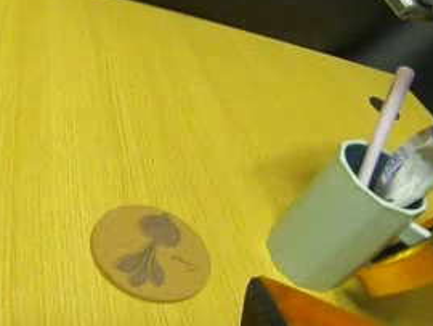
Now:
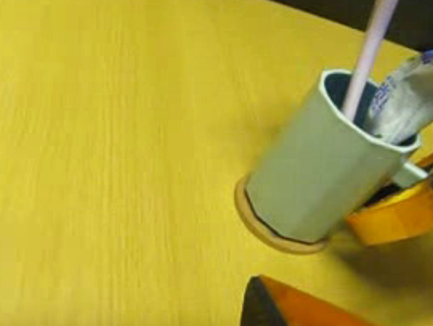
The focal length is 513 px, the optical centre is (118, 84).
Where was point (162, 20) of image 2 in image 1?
[36, 37]
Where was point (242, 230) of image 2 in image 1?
[105, 274]
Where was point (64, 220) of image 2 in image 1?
out of view
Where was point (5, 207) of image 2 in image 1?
out of view
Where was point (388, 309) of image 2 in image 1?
out of view
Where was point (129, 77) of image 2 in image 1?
out of view
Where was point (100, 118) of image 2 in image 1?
out of view
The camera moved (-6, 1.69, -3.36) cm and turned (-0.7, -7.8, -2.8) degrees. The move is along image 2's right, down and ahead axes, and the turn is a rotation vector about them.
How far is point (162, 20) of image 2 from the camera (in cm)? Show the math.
In image 1: (36, 37)
Lens distortion: too large to triangulate
Estimated depth ≈ 56.8 cm
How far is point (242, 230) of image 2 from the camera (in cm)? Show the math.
In image 1: (105, 274)
Lens distortion: too large to triangulate
Estimated depth ≈ 33.6 cm
